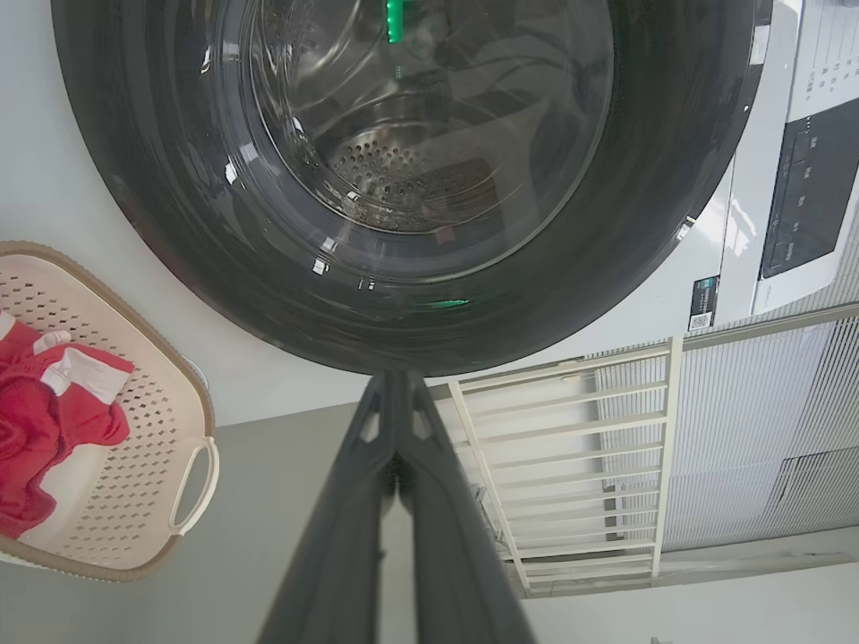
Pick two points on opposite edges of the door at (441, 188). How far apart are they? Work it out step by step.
Physical span ≈ 52.6 cm
Edge pixels: (108, 188), (715, 188)
Span in pixels = 715 - 108 = 607 px
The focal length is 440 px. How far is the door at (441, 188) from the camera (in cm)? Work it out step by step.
Distance from the camera = focal length · physical span / span in pixels = 440 · 52.6 / 607 = 38.1 cm
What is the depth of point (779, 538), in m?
2.192
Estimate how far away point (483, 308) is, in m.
0.448
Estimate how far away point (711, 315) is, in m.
0.472
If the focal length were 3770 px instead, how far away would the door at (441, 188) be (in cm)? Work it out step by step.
Distance from the camera = focal length · physical span / span in pixels = 3770 · 52.6 / 607 = 326.7 cm
